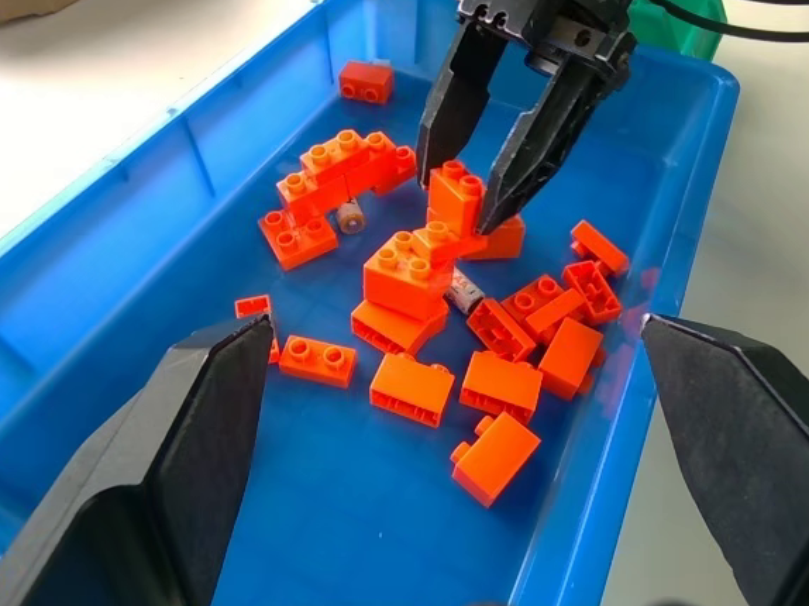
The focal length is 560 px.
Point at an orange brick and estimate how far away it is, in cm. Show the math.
Pixel: (488, 464)
Edge pixels: (464, 487), (520, 423)
Size in the image = √((520 − 464)² + (487 − 423)²) = 85 px
True size ≈ 3.1 cm
Depth = focal length × true size ÷ size in the image = 560 × 3.1 ÷ 85 = 20.4 cm
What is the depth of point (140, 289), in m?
0.249
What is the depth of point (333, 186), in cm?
26.0
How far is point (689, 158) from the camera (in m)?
0.257
